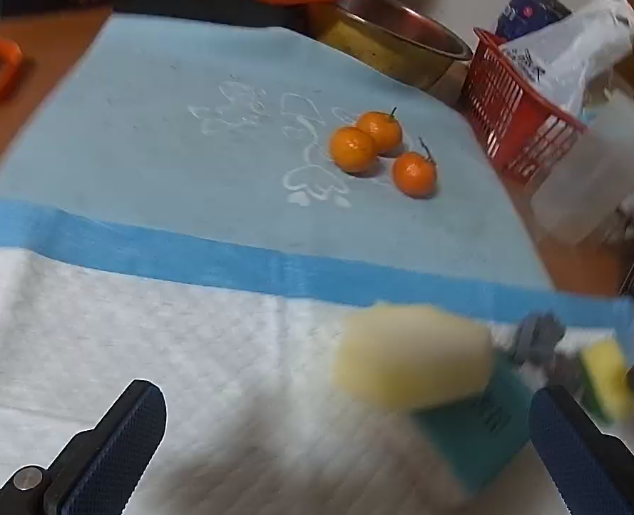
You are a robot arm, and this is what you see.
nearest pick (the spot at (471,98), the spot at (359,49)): spot at (359,49)
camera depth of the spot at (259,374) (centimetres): 19
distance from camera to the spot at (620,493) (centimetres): 6
